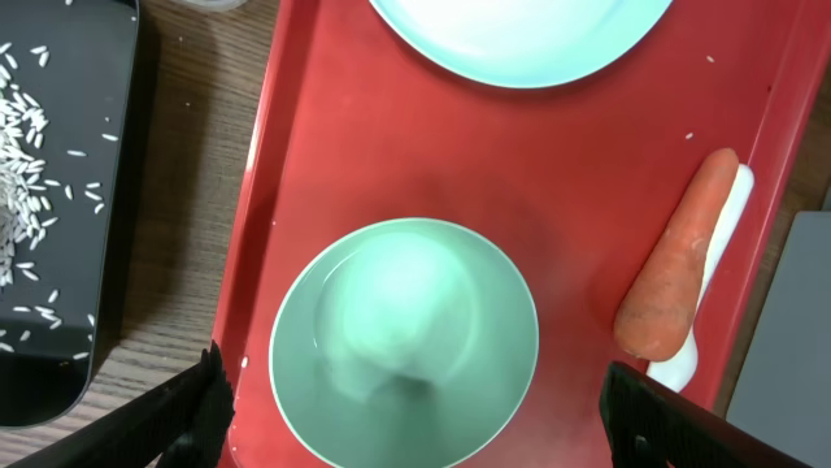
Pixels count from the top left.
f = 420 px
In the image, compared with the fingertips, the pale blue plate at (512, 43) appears higher.
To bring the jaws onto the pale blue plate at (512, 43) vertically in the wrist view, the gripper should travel 0.066 m up.
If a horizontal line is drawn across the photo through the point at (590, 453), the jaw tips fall above it.
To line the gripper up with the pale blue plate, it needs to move 0.051 m to the right.
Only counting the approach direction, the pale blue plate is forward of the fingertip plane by 0.169 m.
